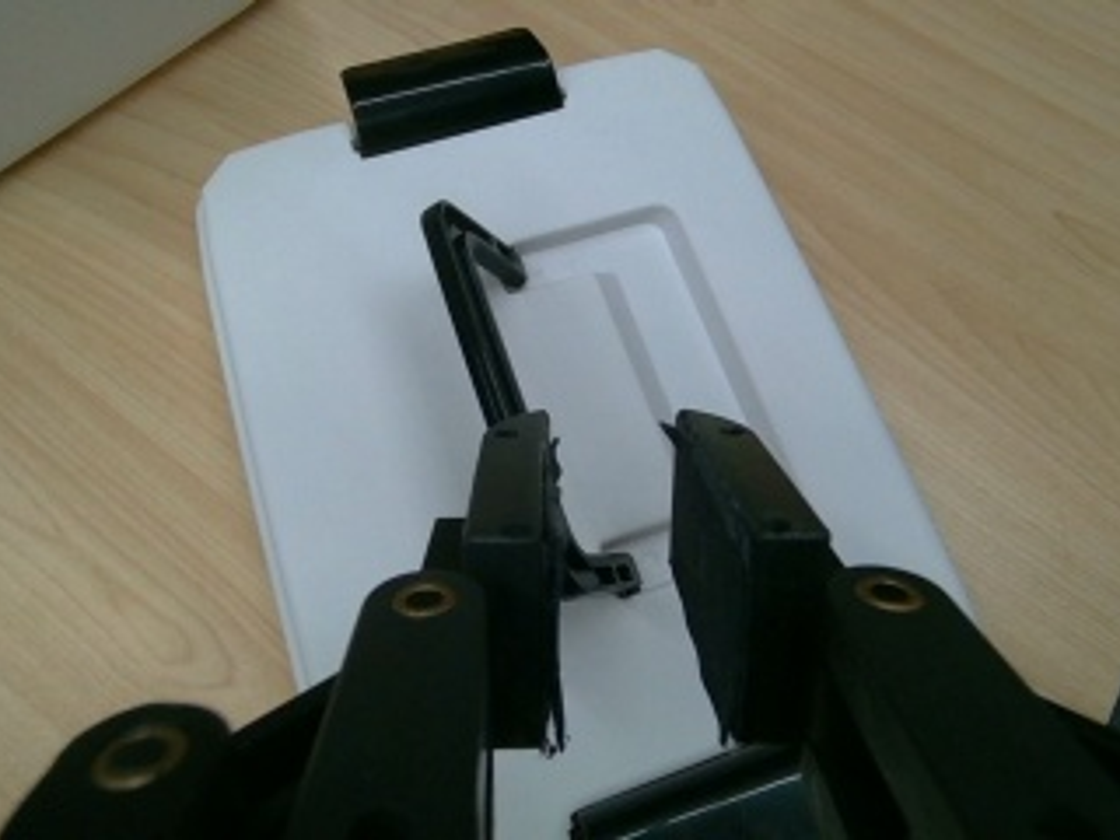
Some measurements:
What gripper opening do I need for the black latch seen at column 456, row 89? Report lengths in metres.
~0.028 metres
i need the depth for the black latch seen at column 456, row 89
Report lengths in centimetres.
~23.7 centimetres
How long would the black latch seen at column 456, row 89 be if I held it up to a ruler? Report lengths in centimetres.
~6.4 centimetres
